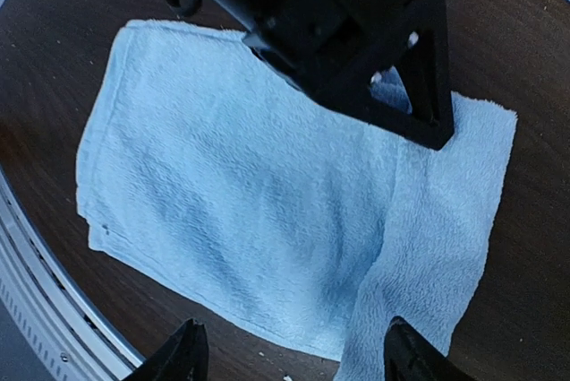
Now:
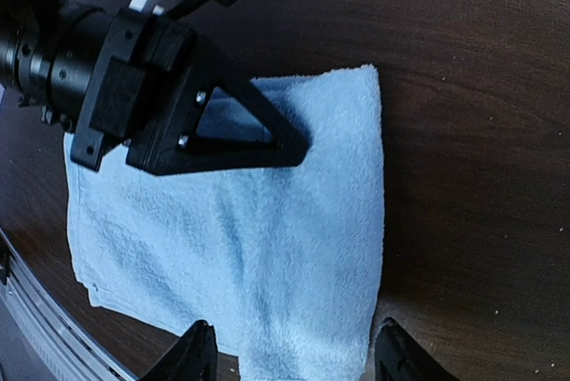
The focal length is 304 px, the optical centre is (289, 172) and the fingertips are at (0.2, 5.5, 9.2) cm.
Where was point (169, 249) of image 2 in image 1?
[240, 215]
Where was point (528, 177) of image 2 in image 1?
out of view
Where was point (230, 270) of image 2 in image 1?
[325, 259]
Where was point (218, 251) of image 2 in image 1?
[315, 236]
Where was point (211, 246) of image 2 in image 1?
[306, 227]
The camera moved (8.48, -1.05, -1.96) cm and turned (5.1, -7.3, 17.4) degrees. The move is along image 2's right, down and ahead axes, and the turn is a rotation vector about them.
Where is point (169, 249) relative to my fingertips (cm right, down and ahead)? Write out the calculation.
Same point in image 1: (240, 215)
Lens distortion: large, but it mostly cancels out here
Corrected for the turn = (240, 215) rotated by (-5.1, 7.3, -17.4) degrees = (297, 249)
Disparity in x = 297 − 169 = 128 px
Pixels from centre = 297 − 289 = 8 px
Depth = (focal length × move right − pixels from centre × move ahead) ÷ disparity = (304 × 8.48 − 8 × (-1.96)) ÷ 128 = (2577.92 − (-15.68)) ÷ 128 = 2593.6 ÷ 128 = 20.3 cm
Right of the camera ≈ -8.6 cm
Down from the camera ≈ 5.5 cm
From the fingertips = (right, down, depth) − fingertips = (-8.6, 5.5, 20.3) − (0.2, 5.5, 9.2) = (-8.8, 0.0, 11.1) cm
Between the fingers? no
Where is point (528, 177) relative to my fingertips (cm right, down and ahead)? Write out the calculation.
Same point in image 1: out of view, so can't triangulate
Depth by eye ≈ 13.3 cm
Right of the camera ≈ 13.4 cm
Down from the camera ≈ 0.2 cm
From the fingertips = (right, down, depth) − fingertips = (13.4, 0.2, 13.3) − (0.2, 5.5, 9.2) = (13.2, -5.3, 4.1) cm
Between the fingers? no
